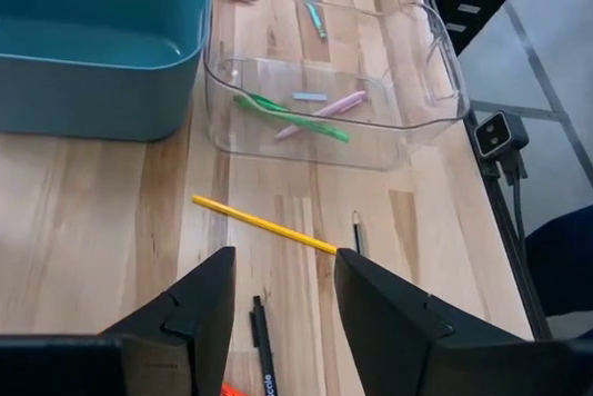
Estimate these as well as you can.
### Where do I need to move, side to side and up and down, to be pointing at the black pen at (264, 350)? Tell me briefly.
Roughly 6 millimetres left and 166 millimetres down.

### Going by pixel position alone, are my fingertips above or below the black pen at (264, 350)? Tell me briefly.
The fingertips appear above the black pen at (264, 350) in the 2D image.

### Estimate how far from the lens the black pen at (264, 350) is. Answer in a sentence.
It's 304 millimetres away.

